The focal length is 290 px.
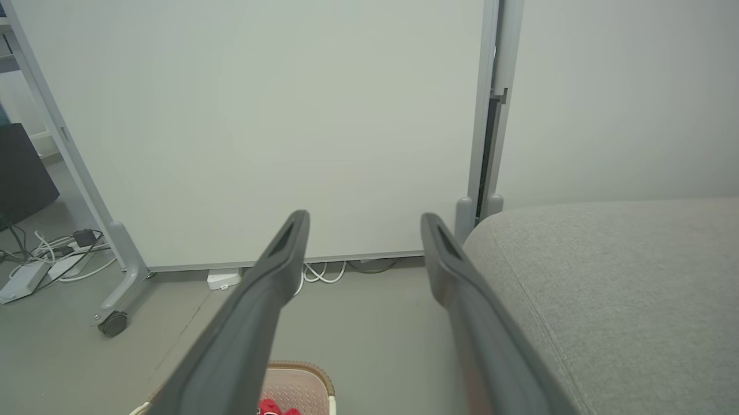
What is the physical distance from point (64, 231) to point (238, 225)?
3.720 ft

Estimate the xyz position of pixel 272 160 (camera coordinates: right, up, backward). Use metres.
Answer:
(-0.226, 0.106, -0.670)

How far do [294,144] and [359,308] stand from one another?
0.444 meters

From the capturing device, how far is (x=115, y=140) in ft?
2.108

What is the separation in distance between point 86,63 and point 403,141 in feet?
2.301

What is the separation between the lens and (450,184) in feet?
2.318

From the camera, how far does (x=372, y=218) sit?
2.452 feet

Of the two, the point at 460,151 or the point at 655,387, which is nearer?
the point at 655,387

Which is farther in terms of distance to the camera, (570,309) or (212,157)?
(212,157)

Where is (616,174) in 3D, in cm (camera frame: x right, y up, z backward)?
(63.3, 7.6, -69.3)

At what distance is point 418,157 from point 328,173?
0.220 meters

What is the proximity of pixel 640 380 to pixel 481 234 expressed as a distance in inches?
10.47

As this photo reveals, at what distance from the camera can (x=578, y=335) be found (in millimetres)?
248

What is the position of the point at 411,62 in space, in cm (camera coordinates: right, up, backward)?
(9.1, 29.3, -57.5)

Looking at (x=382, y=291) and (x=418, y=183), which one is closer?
(x=418, y=183)

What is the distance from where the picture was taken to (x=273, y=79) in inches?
23.13

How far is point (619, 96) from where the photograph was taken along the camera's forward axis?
0.601 metres

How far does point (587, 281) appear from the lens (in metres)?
0.292

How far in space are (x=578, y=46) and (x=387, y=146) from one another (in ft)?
1.445

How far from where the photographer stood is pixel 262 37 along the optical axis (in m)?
0.551

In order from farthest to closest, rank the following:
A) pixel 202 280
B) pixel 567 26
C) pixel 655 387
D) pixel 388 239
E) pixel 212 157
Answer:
1. pixel 202 280
2. pixel 388 239
3. pixel 212 157
4. pixel 567 26
5. pixel 655 387

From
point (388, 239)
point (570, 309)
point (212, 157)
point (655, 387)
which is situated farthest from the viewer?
point (388, 239)

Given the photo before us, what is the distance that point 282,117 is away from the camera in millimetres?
625
